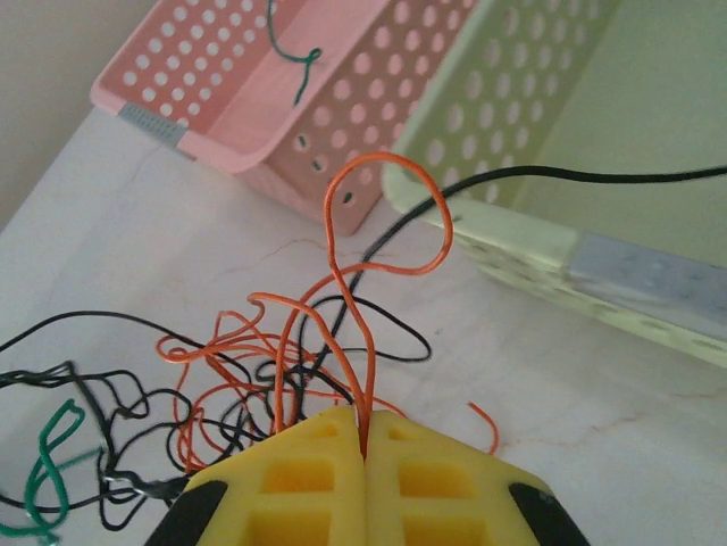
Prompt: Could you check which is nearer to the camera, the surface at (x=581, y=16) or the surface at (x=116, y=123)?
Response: surface at (x=581, y=16)

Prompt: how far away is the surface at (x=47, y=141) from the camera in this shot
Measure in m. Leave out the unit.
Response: 0.578

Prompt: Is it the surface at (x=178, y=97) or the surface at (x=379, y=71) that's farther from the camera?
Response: surface at (x=178, y=97)

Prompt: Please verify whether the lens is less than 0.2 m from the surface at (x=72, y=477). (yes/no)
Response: no

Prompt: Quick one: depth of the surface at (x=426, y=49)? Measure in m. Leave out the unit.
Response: 0.217

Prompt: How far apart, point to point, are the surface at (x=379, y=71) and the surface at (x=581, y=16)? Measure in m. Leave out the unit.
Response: 0.094

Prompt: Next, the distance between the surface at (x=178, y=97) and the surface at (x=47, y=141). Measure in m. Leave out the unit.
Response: 0.369

